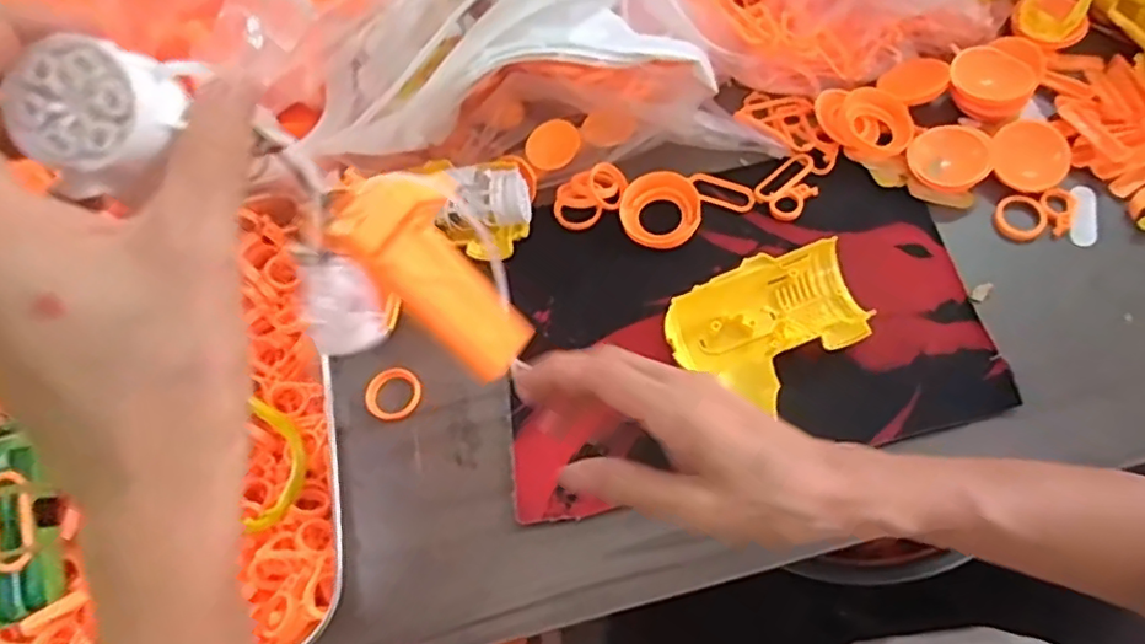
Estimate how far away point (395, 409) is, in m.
0.471
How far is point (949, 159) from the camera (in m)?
0.513
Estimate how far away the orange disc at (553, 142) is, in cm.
53.0
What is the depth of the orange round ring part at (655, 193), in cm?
52.0
